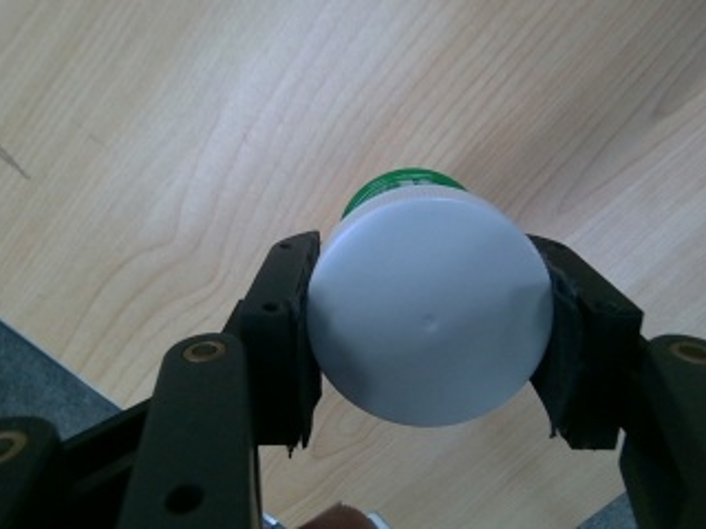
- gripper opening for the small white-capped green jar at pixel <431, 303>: 4.4 cm
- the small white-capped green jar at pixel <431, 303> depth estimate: 8.4 cm
